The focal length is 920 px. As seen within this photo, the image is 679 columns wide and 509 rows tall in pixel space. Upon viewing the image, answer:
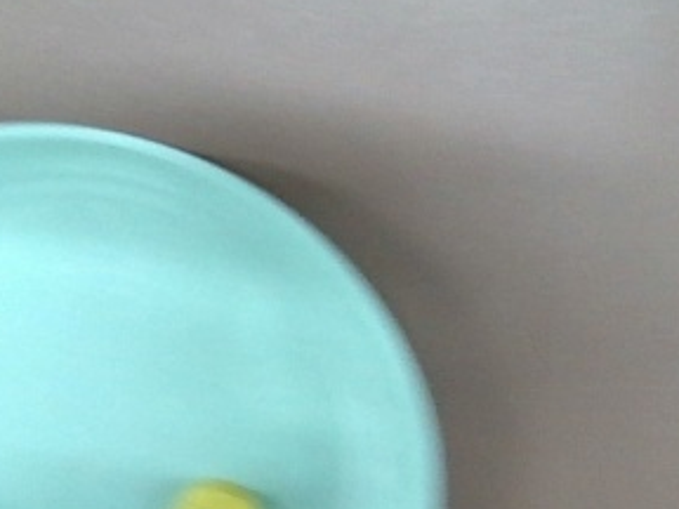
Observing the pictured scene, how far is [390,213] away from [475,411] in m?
0.062

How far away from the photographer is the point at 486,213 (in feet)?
0.813

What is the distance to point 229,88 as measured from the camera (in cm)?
23.9

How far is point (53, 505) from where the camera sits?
0.259 m

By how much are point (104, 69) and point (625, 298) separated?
15.1cm

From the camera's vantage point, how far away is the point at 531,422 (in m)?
0.261

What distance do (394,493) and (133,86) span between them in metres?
0.128

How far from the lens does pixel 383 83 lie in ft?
0.786

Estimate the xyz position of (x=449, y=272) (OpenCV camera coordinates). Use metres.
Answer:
(0.029, 0.005, 0.251)

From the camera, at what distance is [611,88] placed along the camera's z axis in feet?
0.794

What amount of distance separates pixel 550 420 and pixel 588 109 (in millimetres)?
85

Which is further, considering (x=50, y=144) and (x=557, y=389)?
(x=557, y=389)

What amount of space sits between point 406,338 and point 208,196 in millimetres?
69

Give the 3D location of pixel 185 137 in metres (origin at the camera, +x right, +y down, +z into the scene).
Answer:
(-0.041, -0.030, 0.241)

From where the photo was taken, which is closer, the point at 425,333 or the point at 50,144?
the point at 50,144

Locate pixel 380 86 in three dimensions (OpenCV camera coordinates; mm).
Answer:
(10, -42, 240)

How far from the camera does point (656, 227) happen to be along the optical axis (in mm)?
250

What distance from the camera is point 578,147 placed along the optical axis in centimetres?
24.5

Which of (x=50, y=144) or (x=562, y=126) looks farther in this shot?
(x=562, y=126)

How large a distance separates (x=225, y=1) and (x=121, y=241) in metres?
0.066

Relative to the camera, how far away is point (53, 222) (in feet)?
0.784
